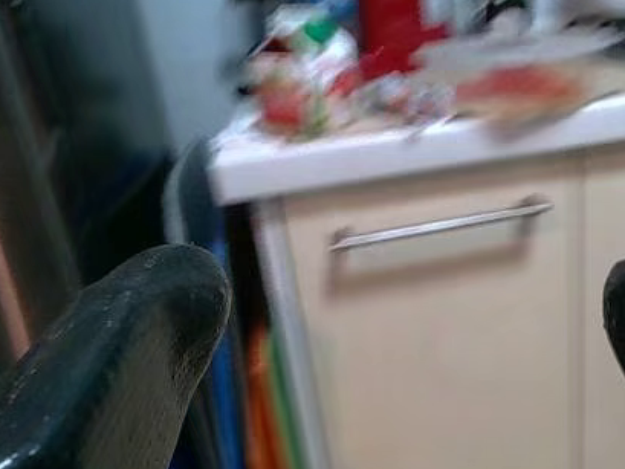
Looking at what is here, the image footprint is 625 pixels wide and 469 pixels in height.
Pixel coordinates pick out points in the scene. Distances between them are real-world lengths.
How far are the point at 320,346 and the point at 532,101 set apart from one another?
310 millimetres

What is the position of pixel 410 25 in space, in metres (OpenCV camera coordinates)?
(0.135, -0.289, 0.842)

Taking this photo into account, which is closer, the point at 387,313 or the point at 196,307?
the point at 196,307

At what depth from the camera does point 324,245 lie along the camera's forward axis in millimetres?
578

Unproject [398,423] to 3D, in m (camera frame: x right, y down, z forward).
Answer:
(0.092, 0.201, 0.661)

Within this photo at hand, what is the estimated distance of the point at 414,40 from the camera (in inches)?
33.43

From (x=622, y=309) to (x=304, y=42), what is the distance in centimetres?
56.4

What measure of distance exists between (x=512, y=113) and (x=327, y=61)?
0.620 ft

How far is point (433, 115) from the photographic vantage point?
558 mm

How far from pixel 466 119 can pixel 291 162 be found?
0.163m

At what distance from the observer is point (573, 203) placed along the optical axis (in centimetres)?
59.0

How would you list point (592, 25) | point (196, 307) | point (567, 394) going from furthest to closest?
point (592, 25) → point (567, 394) → point (196, 307)

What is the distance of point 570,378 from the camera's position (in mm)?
664

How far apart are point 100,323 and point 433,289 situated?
0.555m

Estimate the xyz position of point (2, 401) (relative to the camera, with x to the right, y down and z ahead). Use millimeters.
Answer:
(-30, 16, 64)

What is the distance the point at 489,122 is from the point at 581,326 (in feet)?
0.830

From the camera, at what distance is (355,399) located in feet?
2.115

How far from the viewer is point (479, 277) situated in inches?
23.90

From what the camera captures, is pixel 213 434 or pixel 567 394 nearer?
pixel 213 434

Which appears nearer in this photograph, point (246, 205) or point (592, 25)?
point (246, 205)

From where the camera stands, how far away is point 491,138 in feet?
1.800

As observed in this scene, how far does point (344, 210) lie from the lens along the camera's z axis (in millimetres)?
567

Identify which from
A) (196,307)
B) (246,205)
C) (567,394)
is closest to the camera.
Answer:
(196,307)
